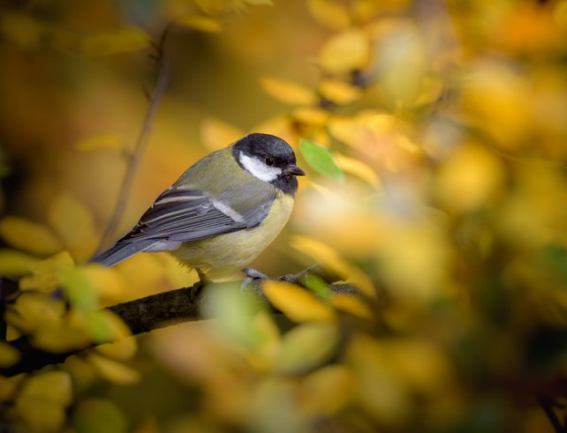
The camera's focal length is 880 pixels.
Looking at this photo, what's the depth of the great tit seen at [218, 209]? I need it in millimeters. About 495 millimeters.
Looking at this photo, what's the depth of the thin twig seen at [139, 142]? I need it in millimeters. About 509 millimeters.
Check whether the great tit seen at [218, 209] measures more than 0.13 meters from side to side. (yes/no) No.
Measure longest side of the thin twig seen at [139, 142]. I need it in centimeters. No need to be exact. About 14 centimeters.
